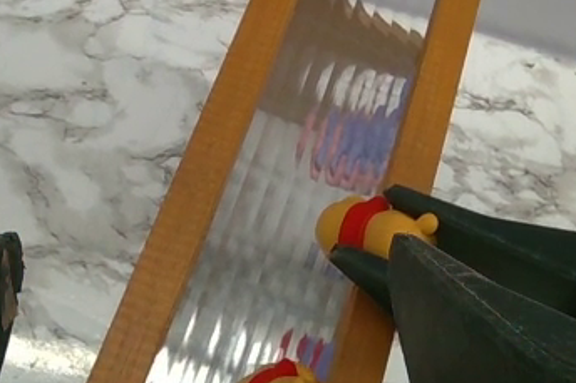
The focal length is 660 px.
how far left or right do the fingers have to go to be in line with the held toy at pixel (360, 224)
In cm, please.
Right 5.4 centimeters
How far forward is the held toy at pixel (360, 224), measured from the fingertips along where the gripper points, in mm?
57 millimeters
